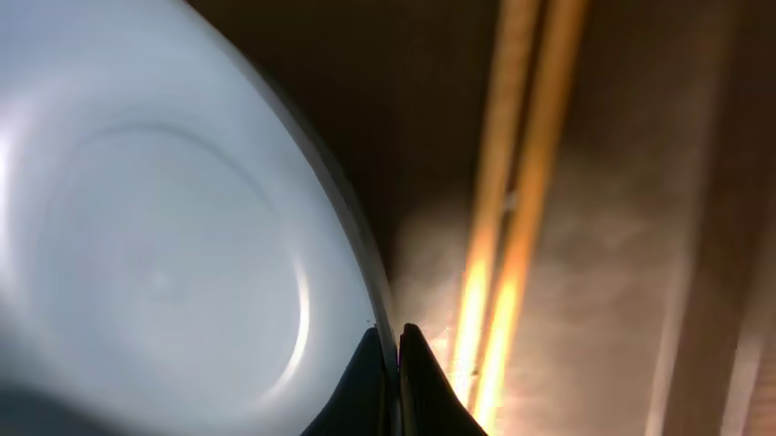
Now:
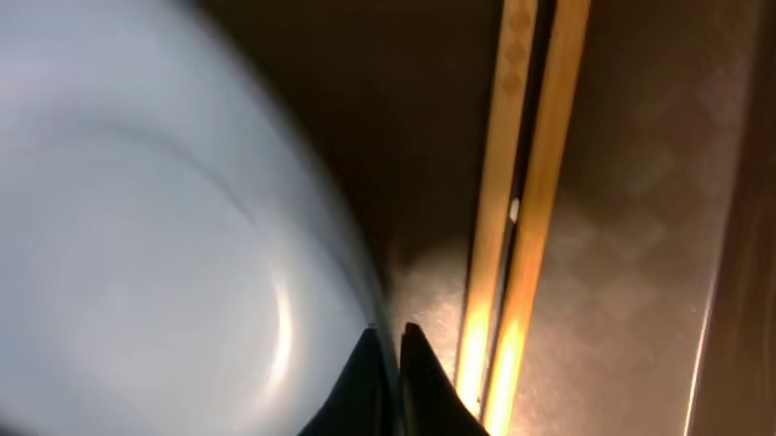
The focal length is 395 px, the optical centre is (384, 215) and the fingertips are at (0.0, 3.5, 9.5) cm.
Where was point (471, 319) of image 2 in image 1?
[470, 275]
